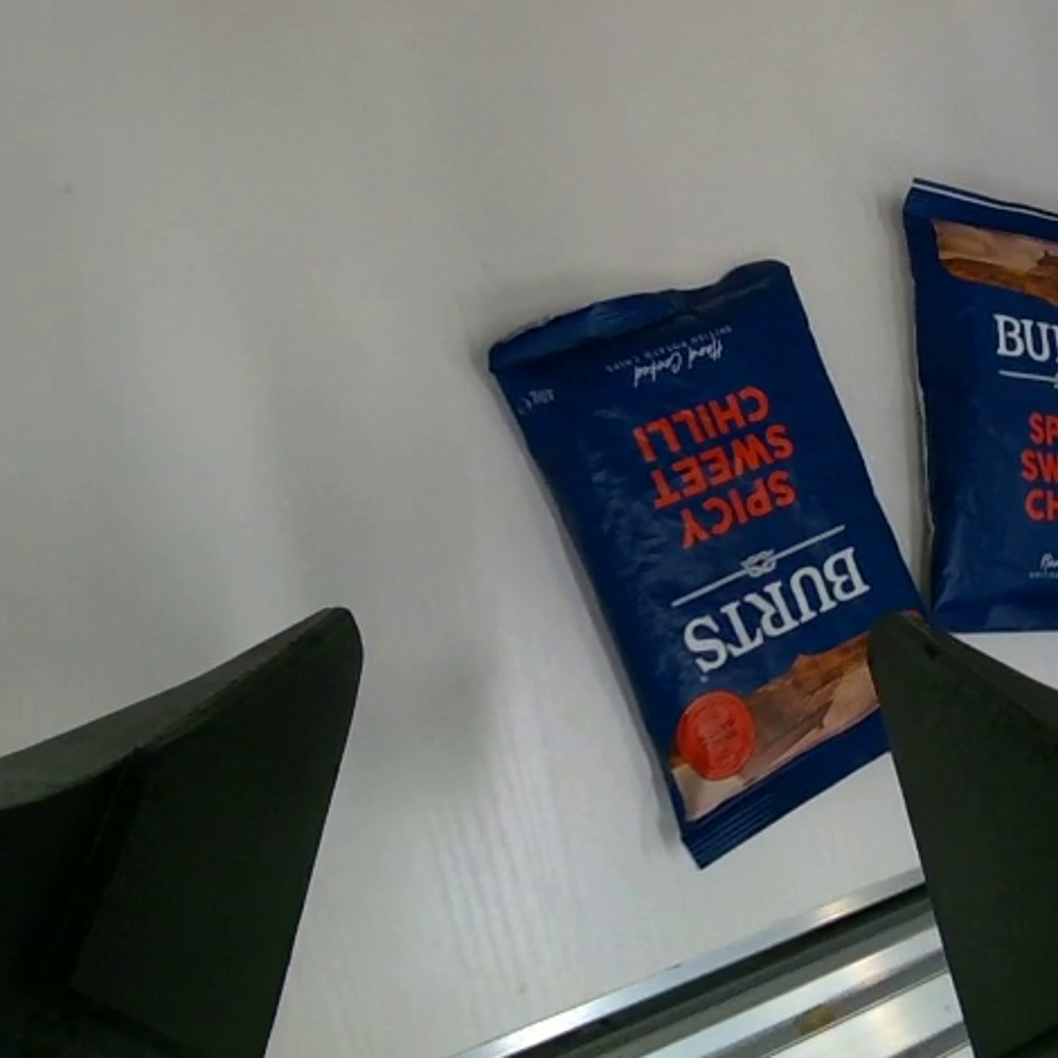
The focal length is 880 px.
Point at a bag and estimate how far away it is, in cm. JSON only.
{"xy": [680, 417], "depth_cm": 31.5}
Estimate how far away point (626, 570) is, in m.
0.301
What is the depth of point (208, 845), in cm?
9.6
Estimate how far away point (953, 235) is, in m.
0.378
